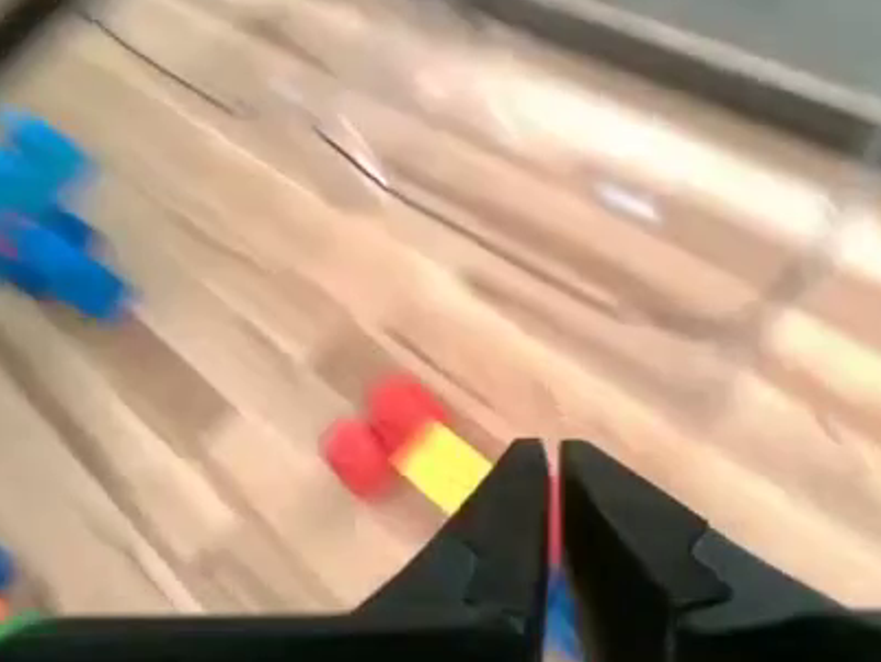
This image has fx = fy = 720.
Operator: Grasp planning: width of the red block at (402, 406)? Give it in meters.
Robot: The width across the red block at (402, 406) works out to 0.03 m.
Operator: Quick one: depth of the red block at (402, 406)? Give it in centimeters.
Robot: The distance between the lens and the red block at (402, 406) is 37 cm.
